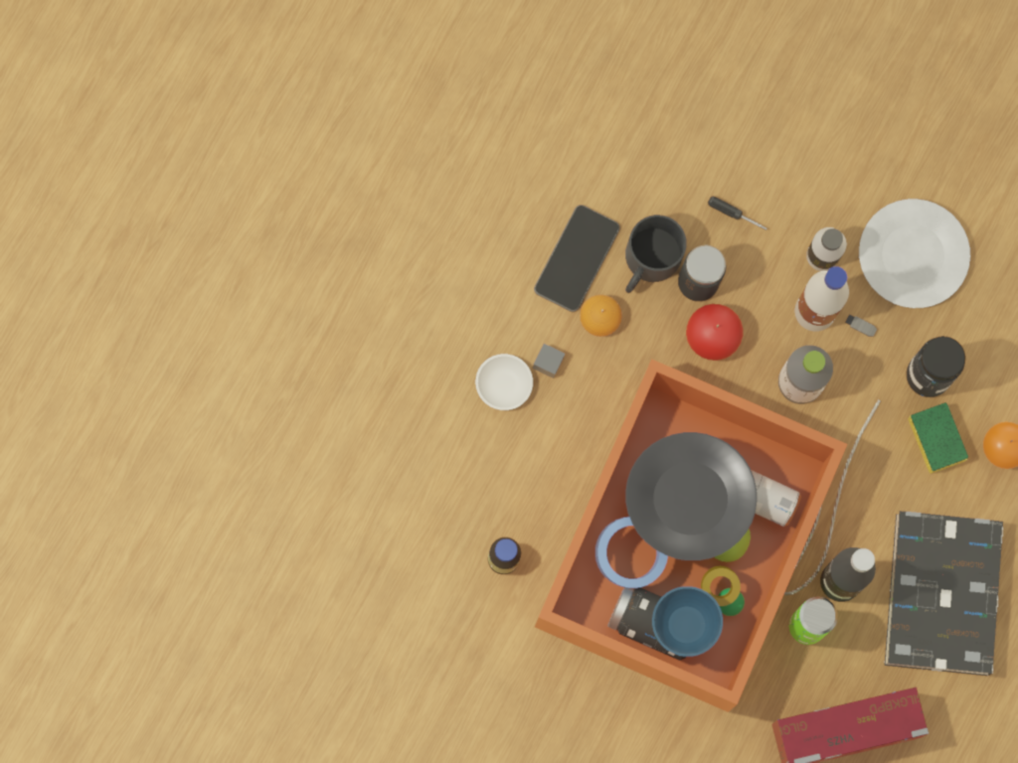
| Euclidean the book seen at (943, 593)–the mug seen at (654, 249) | 0.65 m |
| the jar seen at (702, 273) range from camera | 4.97 m |
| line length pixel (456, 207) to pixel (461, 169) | 0.06 m |
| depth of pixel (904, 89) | 5.16 m |
